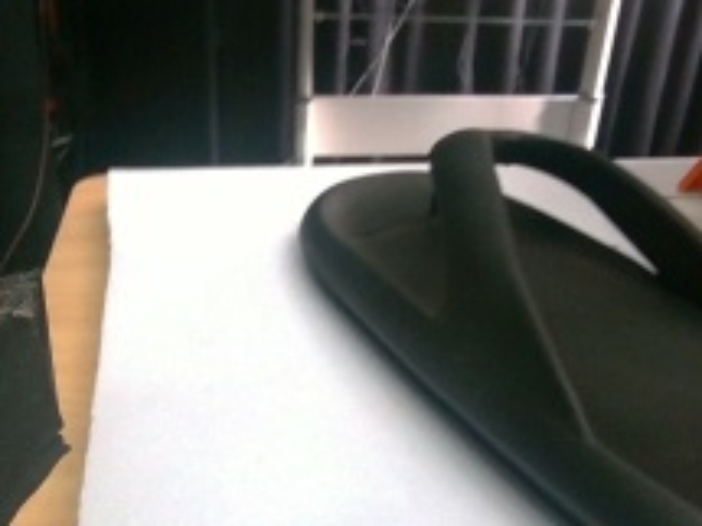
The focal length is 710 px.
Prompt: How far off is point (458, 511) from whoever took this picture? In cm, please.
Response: approximately 18.8 centimetres

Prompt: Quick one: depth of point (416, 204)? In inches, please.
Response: approximately 14.0 inches

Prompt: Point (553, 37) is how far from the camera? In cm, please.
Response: approximately 220.1 centimetres

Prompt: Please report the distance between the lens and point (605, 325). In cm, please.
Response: approximately 23.4 centimetres

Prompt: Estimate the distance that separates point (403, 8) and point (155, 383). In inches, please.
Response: approximately 80.0 inches

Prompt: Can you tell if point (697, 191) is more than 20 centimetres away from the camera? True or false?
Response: true

